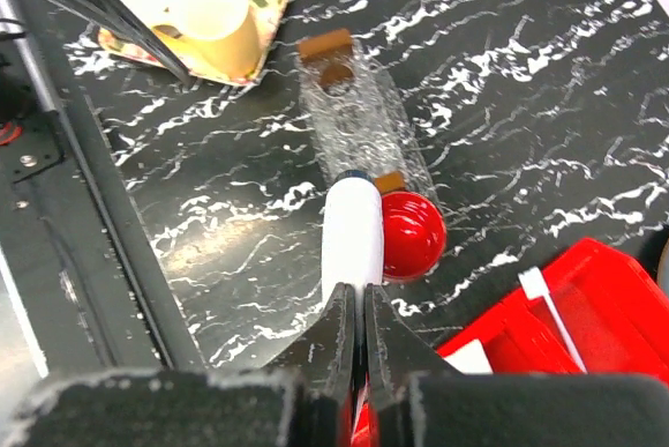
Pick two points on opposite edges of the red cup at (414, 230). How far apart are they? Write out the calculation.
Actual size ≈ 8.3 cm
Edge pixels: (413, 193), (416, 277)
Size in the image = √((416 − 413)² + (277 − 193)²) = 84 px
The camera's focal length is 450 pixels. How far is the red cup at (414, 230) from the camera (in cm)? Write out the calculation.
Distance = focal length × actual size / size in the image = 450 × 8.3 / 84 = 44.5 cm
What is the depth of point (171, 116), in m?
0.563
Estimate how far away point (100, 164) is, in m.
0.555
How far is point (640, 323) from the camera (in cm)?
48.5
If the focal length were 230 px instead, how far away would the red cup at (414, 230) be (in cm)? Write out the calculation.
Distance = focal length × actual size / size in the image = 230 × 8.3 / 84 = 22.7 cm
